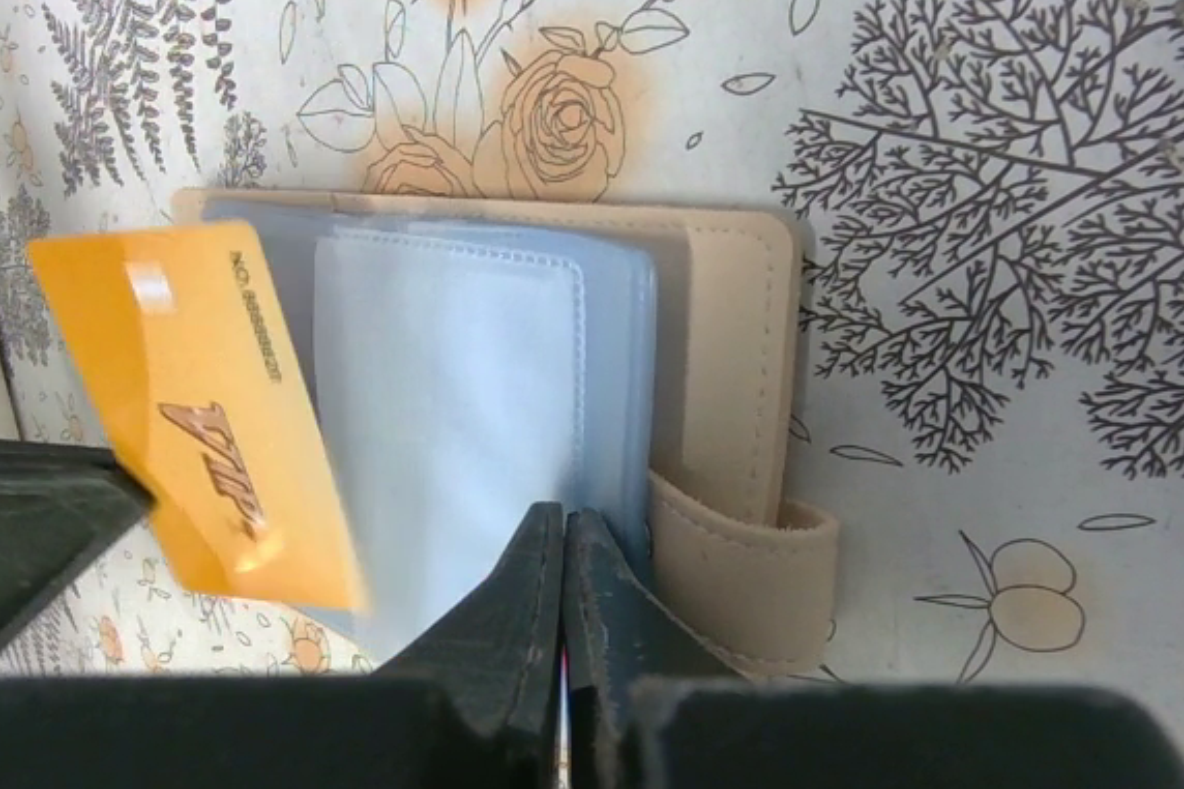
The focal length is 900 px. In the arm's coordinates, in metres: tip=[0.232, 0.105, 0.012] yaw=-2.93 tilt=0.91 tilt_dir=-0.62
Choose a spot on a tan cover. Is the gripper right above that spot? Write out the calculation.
Tan cover: at (742, 568)
Where the gripper would land: (600, 513)
Offset right in the picture ≈ 0.035 m
Offset up in the picture ≈ 0.004 m
Picture right, in the arm's axes = (cos(yaw), sin(yaw)) = (cos(-2.93), sin(-2.93)) = (-0.978, -0.210)
Picture up, in the arm's axes = (-sin(yaw), cos(yaw)) = (0.210, -0.978)
Move = offset right × picture right + offset up × picture up = 0.035 × (-0.978, -0.210) + 0.004 × (0.210, -0.978) = (-0.033, -0.011) m
Goal = tip + move = (0.232, 0.105) + (-0.033, -0.011) = (0.199, 0.094) m
Length of the move = √((-0.033)² + (-0.011)²) = 0.035 m
Lined up (within 0.02 m)? 0.035 ≥ 0.02, so no
